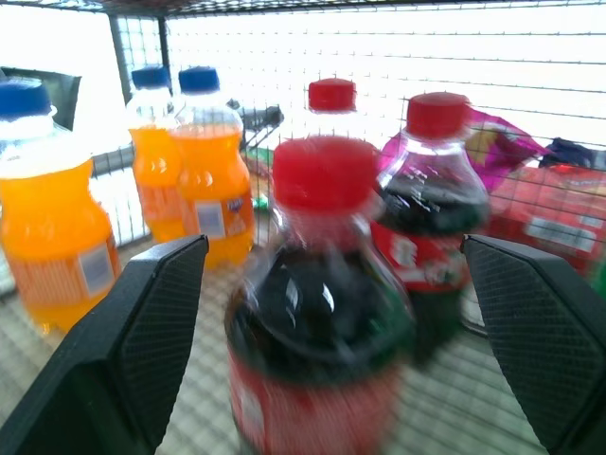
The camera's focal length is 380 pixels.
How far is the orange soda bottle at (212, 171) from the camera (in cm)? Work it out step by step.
True size ≈ 15.2 cm
Edges: (198, 68), (224, 260)
Size in pixels = √((224 - 198)² + (260 - 68)²) = 194 px
Distance = focal length · true size / size in pixels = 380 · 15.2 / 194 = 29.8 cm
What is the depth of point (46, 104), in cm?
21.3
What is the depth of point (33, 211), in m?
0.21
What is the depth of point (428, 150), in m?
0.19
